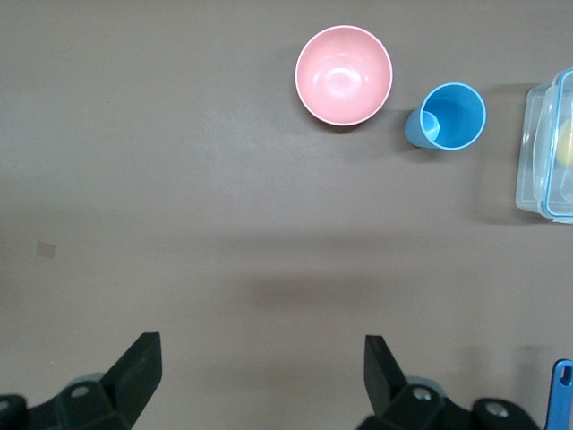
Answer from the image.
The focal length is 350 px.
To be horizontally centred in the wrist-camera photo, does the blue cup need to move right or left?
left
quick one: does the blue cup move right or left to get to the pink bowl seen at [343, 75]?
left
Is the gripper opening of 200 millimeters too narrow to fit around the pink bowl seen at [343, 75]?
no
